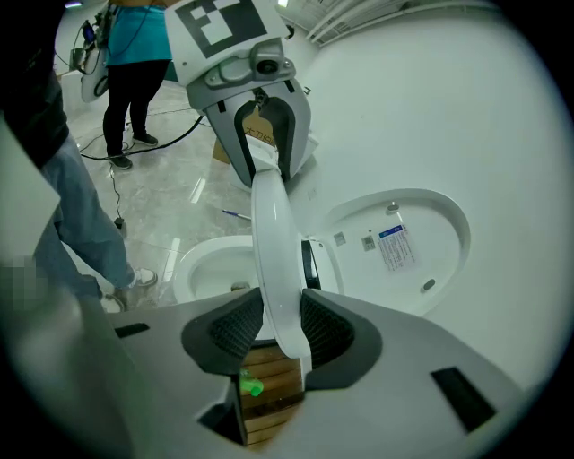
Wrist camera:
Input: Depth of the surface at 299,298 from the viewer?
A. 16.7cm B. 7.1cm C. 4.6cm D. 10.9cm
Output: D
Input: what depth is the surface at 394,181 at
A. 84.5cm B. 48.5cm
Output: B
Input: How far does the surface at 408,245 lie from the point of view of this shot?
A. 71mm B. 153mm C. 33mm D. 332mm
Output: D
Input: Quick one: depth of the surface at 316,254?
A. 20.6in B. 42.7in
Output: A
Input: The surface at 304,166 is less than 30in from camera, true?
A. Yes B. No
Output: B
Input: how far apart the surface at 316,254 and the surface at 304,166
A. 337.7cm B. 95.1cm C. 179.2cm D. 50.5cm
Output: B
